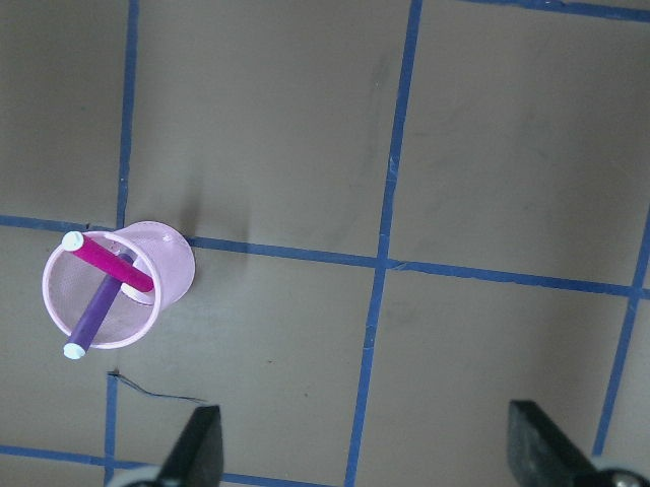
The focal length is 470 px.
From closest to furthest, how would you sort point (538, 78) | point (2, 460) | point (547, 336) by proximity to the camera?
point (538, 78) < point (547, 336) < point (2, 460)

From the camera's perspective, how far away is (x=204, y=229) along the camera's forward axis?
17.42 inches

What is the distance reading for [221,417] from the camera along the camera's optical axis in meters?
0.47

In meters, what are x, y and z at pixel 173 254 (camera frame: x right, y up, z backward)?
(-0.131, -0.009, -0.401)

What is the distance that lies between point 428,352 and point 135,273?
0.27 m

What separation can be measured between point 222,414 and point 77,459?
0.532 ft

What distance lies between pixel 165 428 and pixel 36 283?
0.19 meters

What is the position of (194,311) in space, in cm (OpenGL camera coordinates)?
(-12.8, -6.6, -45.5)

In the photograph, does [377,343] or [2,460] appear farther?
[2,460]

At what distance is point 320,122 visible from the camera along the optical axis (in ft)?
1.39

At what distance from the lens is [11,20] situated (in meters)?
0.42

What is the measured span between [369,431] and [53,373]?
0.32 m

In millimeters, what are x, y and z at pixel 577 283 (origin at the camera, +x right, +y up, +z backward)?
(233, -37, -439)

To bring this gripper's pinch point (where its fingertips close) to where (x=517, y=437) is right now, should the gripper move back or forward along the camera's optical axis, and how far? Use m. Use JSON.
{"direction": "back", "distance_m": 0.022}

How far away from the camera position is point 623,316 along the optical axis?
0.44 metres

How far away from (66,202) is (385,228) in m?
0.30

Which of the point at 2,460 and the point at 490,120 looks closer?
the point at 490,120

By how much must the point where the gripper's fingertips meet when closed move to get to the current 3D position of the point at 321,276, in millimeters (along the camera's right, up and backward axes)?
(-17, 27, -286)

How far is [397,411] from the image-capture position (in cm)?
46.4

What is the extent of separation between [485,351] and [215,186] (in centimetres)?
29.9

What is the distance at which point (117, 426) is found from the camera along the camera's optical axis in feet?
1.56

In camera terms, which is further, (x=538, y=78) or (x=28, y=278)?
(x=28, y=278)

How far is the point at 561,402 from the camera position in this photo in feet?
1.50

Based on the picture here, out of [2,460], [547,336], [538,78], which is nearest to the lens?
[538,78]

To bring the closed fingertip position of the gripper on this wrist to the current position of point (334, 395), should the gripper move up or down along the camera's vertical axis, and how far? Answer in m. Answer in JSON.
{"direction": "down", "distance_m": 0.091}

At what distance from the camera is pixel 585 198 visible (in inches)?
16.80

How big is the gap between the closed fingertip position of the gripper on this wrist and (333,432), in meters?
0.34
